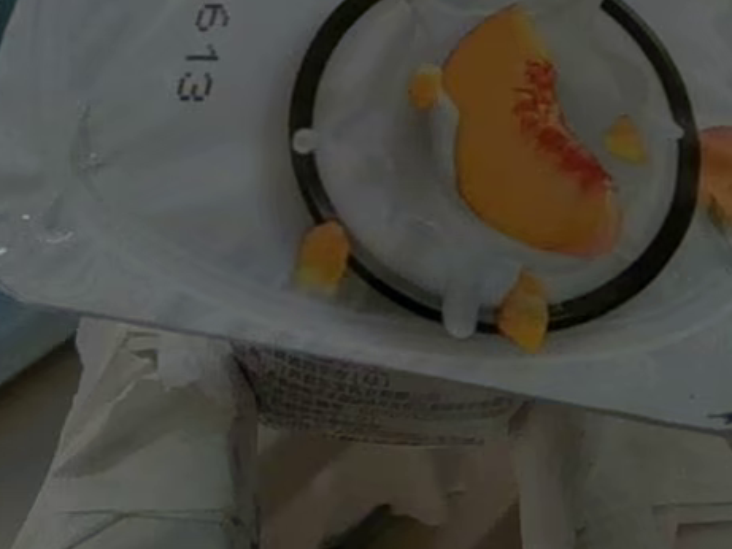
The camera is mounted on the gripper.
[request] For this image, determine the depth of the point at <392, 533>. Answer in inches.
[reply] 43.9 inches
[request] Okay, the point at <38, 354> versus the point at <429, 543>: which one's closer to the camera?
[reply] the point at <38, 354>
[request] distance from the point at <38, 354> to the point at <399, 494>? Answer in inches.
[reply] 19.7 inches
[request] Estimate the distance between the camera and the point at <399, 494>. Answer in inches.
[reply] 40.6 inches
